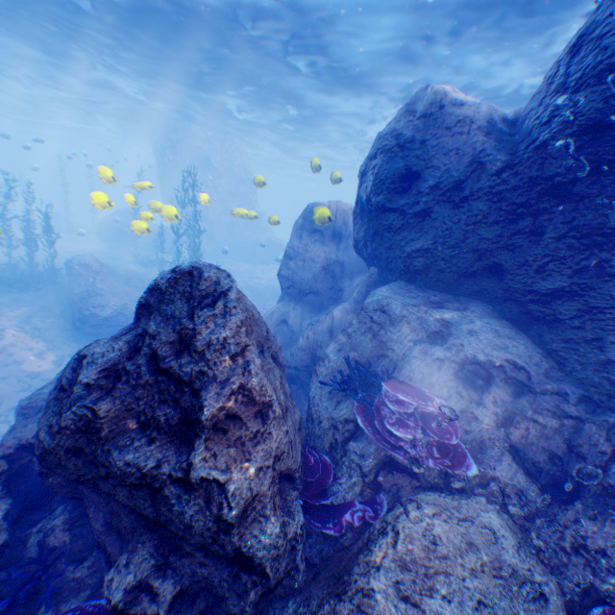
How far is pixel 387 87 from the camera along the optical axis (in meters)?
15.9

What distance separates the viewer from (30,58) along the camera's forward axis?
19188 mm

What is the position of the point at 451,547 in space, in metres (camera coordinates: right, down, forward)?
(1.21, 2.02, 2.59)

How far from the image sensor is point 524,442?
398 cm

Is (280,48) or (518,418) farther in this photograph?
(280,48)

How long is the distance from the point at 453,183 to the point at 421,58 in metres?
11.4

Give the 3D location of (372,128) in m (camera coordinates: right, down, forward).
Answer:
(4.81, -13.28, 22.78)

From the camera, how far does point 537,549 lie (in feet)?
10.5

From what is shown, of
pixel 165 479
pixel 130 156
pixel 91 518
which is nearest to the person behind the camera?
pixel 165 479

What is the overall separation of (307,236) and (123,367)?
896 cm

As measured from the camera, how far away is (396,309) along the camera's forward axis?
5668mm

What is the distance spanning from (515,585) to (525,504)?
1.25 metres

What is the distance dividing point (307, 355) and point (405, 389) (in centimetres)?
428

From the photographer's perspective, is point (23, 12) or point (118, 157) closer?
point (23, 12)

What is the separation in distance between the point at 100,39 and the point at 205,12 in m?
7.62

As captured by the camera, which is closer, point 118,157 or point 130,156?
point 130,156

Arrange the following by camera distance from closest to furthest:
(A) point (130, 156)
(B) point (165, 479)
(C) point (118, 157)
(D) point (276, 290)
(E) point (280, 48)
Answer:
(B) point (165, 479) → (E) point (280, 48) → (D) point (276, 290) → (A) point (130, 156) → (C) point (118, 157)

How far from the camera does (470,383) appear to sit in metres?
4.55

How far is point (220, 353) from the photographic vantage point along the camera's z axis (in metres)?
2.96

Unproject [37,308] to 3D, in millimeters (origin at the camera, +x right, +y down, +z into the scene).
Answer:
(-13155, 70, 15008)

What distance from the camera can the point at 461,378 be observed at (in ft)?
15.2

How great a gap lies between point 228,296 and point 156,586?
278 cm

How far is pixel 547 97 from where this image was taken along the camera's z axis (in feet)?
14.0
